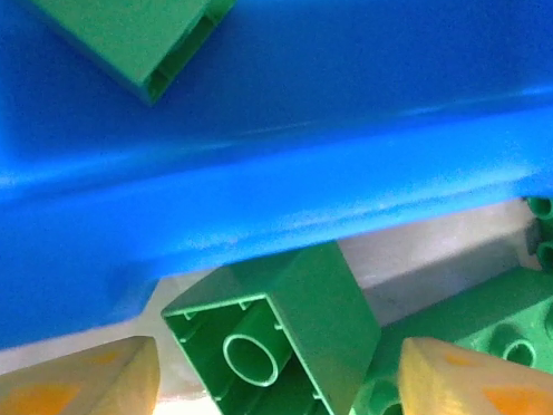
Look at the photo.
Between pixel (49, 107) and pixel (488, 391), the one that comes first in depth is pixel (488, 391).
Between pixel (0, 383) and pixel (375, 25), the one that comes first in depth is pixel (0, 383).
Going straight from pixel (375, 25) to pixel (485, 250) covers 68 mm.
